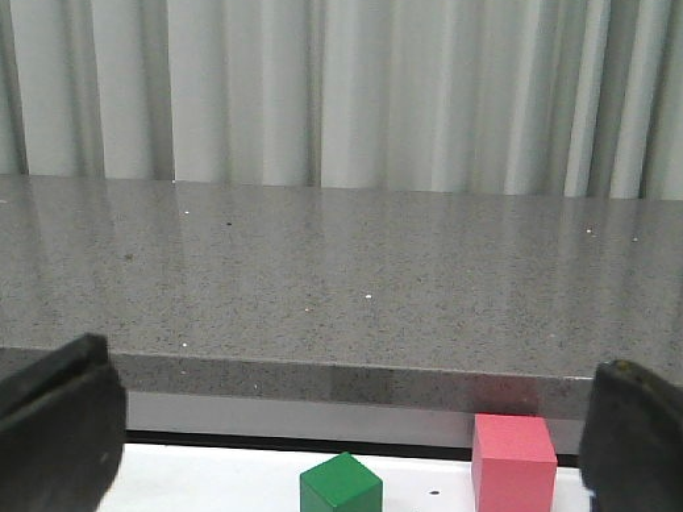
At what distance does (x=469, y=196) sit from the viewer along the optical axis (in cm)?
113.3

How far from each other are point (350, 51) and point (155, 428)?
714mm

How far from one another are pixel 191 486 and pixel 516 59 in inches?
33.44

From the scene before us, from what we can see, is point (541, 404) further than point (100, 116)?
No

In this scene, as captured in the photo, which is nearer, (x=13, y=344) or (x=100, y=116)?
(x=13, y=344)

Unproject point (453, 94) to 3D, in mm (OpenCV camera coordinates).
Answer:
(194, -280, 1107)

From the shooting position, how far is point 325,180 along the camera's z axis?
1.21m

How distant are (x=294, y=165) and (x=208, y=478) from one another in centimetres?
72.4

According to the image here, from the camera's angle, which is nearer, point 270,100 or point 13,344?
point 13,344

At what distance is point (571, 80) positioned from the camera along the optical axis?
1093mm

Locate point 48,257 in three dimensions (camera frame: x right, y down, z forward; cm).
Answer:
(-37.1, 0.1, 84.0)

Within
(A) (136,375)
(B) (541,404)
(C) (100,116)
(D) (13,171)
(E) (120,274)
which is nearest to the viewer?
(B) (541,404)

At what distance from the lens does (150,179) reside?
1.25 meters

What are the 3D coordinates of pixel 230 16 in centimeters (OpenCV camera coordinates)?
(-19.2, -41.8, 113.4)

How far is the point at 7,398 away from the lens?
0.08 meters

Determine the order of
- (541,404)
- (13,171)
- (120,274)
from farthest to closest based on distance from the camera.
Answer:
(13,171) → (120,274) → (541,404)

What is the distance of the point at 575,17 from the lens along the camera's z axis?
3.470 ft

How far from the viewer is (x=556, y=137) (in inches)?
44.93

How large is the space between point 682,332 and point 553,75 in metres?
0.59

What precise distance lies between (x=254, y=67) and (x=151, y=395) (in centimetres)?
69.9

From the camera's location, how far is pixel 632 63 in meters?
1.06

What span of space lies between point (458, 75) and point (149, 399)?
2.469 ft

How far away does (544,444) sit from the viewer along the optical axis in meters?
0.53
